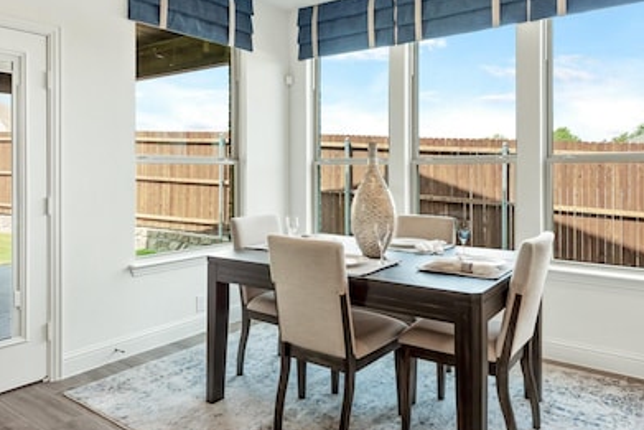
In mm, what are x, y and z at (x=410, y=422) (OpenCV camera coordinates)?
(429, 981, 2577)

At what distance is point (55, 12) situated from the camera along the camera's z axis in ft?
9.88

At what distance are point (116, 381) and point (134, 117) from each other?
1632mm

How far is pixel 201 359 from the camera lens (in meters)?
3.44

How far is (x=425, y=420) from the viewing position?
260cm

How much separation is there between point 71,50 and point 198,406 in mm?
2154

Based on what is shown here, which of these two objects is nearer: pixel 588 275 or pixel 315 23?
pixel 588 275

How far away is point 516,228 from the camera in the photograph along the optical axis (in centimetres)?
354

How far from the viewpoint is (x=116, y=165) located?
3.41m

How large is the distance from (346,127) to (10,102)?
2480mm

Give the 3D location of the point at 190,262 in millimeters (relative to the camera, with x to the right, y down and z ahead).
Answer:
(-963, 340, 3944)

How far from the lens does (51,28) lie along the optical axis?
2.99m

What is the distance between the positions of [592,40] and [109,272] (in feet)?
11.1

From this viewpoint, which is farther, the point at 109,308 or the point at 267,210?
the point at 267,210

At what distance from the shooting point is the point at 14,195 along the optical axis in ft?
9.74

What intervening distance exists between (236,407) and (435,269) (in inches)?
49.5

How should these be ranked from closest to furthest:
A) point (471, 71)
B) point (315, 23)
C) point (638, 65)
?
point (638, 65) → point (471, 71) → point (315, 23)

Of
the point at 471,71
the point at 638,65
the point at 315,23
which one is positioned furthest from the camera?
the point at 315,23

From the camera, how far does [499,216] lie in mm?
3685

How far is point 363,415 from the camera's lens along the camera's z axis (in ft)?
8.72

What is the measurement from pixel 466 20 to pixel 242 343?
8.47 ft

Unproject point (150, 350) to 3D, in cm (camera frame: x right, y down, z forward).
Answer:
(-114, 89, 364)

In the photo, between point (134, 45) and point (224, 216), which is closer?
point (134, 45)
